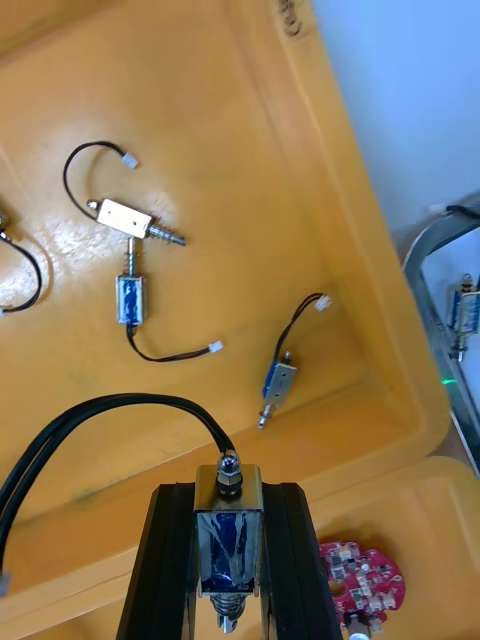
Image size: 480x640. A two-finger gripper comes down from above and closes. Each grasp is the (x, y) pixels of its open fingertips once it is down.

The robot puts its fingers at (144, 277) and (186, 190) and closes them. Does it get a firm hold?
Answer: No

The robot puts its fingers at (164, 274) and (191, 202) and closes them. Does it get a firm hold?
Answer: Yes

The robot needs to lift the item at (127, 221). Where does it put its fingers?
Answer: [[67, 193], [211, 236]]

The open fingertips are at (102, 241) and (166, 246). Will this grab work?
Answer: No

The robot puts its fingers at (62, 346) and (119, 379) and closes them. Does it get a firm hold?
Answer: No

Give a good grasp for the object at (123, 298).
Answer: [[104, 306], [165, 299]]

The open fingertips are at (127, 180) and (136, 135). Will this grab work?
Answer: No

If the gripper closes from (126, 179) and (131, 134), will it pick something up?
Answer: No

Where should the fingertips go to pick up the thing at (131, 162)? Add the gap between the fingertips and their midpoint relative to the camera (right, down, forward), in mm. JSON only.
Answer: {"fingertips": [[60, 147], [158, 156]], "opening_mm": 56, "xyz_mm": [-69, -91, 225]}

